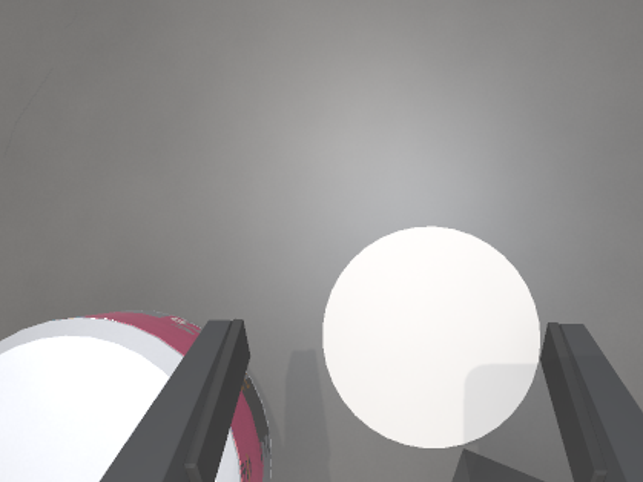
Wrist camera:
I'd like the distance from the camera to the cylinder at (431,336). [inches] roughly 4.9 in
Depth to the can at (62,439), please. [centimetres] roughly 14.5 cm
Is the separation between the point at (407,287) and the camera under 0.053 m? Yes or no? no
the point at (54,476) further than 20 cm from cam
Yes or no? no
